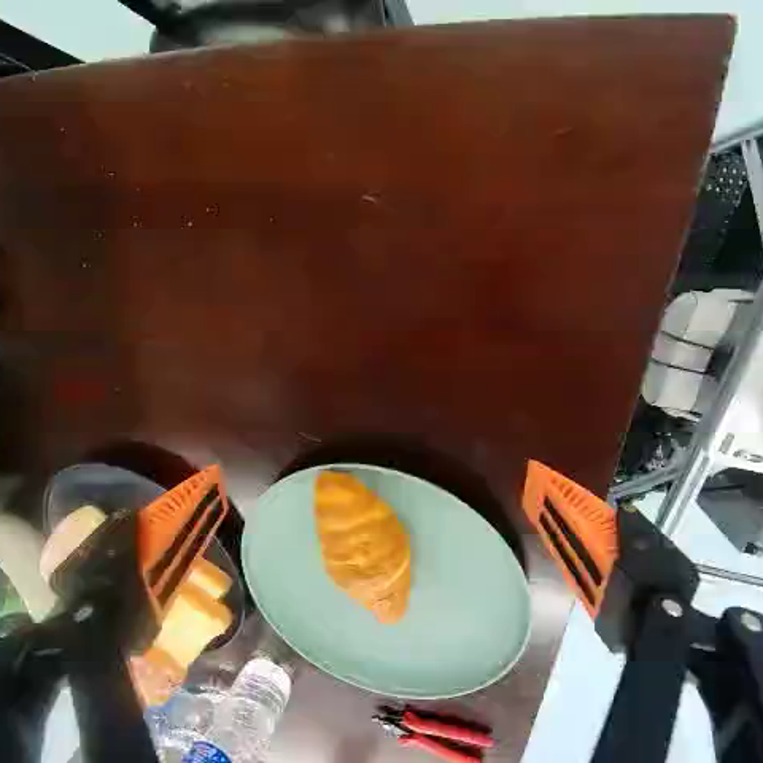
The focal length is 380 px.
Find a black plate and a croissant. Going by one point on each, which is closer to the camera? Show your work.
Black plate: pixel (105, 490), depth: about 38.4 cm
Croissant: pixel (363, 546), depth: about 27.4 cm
Compare the depths: 27.4 < 38.4
Answer: croissant
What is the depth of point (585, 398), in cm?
23.8
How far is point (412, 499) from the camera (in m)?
0.289
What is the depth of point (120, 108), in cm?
25.2
